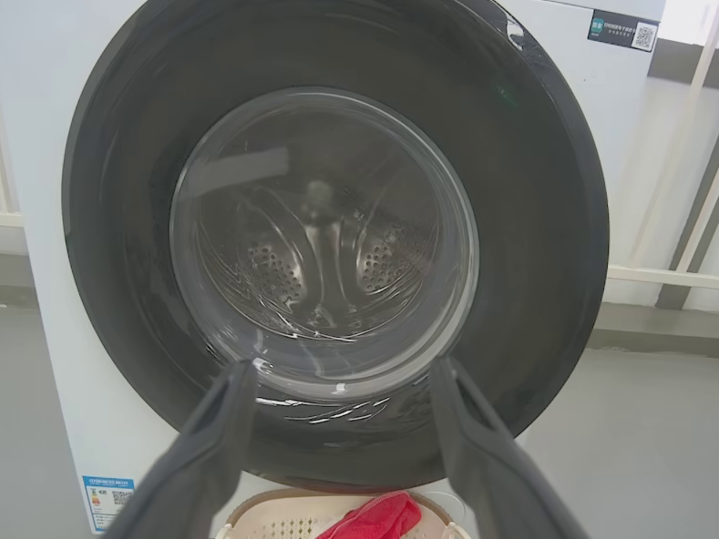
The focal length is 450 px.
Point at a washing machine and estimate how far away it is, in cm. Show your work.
Pixel: (316, 153)
Endpoints: (30, 257), (606, 257)
Span in the image = 606 - 30 = 576 px
True span ≈ 53.7 cm
Depth = focal length × true span / span in the image = 450 × 53.7 / 576 = 42.0 cm
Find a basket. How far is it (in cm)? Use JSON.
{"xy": [275, 520], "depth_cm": 57.1}
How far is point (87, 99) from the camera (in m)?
0.37
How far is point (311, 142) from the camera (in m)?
0.42
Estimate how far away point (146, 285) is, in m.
0.45
